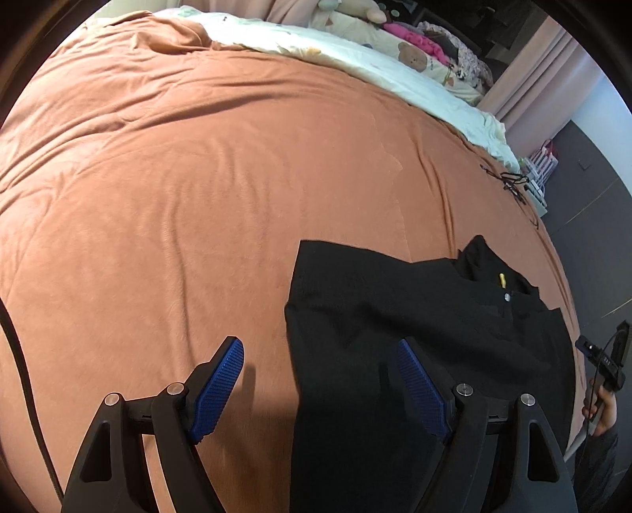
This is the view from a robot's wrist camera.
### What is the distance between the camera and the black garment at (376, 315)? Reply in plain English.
174 mm or so.

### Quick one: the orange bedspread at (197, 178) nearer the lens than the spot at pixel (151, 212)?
No.

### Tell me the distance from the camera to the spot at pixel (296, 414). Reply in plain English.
About 141 mm from the camera.

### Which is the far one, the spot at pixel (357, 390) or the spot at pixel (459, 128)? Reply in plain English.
The spot at pixel (459, 128) is the more distant one.

